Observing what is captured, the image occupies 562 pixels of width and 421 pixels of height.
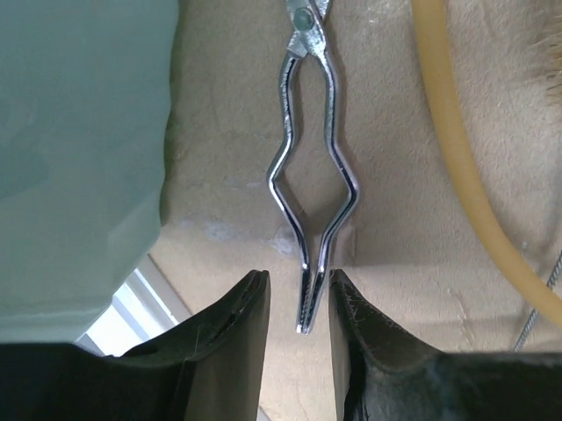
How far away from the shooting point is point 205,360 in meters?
0.06

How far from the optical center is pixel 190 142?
15.7cm

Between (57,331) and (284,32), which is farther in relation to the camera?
(57,331)

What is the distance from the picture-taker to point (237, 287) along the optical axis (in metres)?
0.12

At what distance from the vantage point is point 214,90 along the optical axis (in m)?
0.14

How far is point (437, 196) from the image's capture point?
0.12 m

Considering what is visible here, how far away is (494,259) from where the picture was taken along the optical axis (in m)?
0.12

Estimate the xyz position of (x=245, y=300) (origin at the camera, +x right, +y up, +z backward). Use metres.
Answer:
(-0.010, -0.025, -0.107)

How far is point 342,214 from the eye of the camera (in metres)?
0.14

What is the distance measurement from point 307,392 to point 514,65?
0.21 metres

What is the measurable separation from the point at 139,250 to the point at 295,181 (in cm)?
7.8

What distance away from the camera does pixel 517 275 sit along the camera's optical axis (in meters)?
0.11

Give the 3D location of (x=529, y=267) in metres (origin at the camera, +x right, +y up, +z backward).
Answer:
(0.078, -0.018, -0.111)

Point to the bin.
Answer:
[46, 132]

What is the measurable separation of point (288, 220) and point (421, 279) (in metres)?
0.06

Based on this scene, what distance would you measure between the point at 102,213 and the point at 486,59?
0.13 m

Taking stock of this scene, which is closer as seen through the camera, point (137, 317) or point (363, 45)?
point (363, 45)

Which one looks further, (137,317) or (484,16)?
(137,317)
